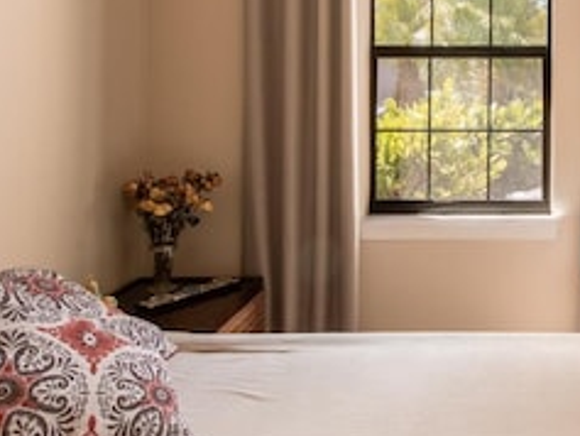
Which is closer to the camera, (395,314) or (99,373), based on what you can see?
(99,373)

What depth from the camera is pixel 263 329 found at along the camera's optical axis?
10.3ft

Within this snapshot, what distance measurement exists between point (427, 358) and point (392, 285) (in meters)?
1.37

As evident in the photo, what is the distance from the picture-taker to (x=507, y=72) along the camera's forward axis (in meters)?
3.00

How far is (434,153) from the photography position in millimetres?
3160

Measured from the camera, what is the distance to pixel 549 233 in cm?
296

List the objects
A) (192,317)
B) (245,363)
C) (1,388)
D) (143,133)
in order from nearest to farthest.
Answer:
(1,388), (245,363), (192,317), (143,133)

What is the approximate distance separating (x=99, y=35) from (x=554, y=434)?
2250mm

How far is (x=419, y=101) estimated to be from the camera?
10.3 ft

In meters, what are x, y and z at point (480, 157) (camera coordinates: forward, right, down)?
(3.11, 0.87, -0.26)

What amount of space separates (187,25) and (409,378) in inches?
81.3

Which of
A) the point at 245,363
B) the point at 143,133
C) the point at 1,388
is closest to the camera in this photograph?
the point at 1,388

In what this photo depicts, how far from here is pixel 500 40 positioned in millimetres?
2977

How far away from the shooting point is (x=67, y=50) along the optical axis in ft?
8.85

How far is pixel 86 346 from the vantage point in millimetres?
1500

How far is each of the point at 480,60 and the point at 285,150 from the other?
0.95 meters

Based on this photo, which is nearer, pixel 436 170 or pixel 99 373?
pixel 99 373

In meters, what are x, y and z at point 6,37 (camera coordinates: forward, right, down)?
(2.38, -0.83, -0.57)

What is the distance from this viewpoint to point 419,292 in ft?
10.4

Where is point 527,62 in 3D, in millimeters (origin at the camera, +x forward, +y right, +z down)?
(2965, 1056, -687)

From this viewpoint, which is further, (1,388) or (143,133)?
(143,133)

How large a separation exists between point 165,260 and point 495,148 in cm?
145

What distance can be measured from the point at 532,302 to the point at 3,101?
214 cm
